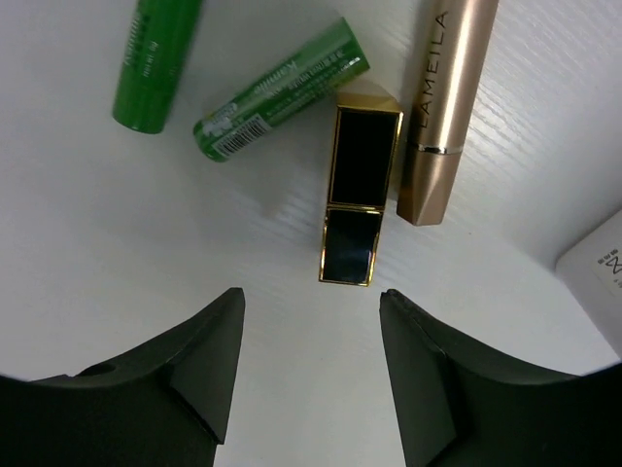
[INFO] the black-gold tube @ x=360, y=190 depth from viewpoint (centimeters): 14.2
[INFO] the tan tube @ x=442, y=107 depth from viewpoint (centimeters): 12.8
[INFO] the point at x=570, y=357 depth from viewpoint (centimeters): 21.0
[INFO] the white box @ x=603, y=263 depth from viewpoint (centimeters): 15.6
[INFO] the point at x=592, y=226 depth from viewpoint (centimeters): 16.7
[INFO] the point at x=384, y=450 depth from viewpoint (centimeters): 26.7
